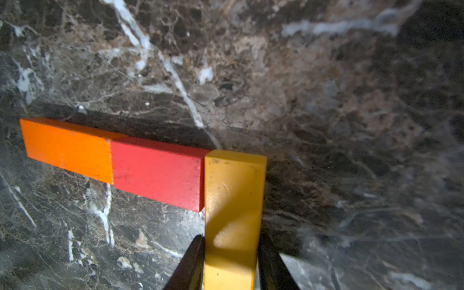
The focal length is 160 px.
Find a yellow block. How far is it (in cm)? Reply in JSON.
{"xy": [234, 170], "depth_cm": 7.6}
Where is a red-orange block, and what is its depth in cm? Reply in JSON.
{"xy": [158, 170], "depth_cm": 9.0}
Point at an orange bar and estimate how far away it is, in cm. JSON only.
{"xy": [73, 147], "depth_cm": 10.8}
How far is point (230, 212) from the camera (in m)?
0.080
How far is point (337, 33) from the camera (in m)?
0.066
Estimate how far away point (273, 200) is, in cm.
8.9
